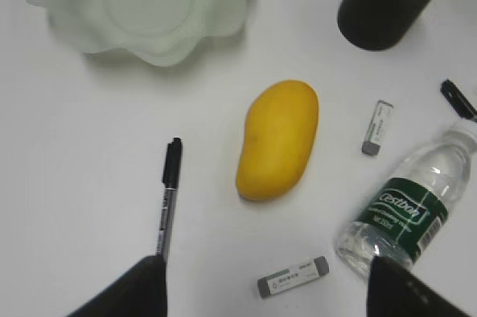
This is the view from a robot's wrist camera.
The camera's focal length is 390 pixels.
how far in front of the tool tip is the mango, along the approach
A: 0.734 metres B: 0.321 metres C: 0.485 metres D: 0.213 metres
D

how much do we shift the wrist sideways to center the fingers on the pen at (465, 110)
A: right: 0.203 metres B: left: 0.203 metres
A

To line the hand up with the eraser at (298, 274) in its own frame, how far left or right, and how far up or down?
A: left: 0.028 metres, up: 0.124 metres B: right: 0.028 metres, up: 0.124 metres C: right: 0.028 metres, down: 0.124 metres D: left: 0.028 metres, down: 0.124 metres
C

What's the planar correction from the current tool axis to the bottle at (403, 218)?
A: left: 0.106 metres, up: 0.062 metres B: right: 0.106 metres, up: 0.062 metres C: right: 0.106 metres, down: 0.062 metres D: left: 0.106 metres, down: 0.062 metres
C

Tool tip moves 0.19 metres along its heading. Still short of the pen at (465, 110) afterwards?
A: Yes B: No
A

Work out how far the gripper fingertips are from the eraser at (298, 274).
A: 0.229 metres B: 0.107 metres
A

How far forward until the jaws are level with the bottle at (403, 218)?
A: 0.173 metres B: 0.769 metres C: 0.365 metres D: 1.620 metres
A

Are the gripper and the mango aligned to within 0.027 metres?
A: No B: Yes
B

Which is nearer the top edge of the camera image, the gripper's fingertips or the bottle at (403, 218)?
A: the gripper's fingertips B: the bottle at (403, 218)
B

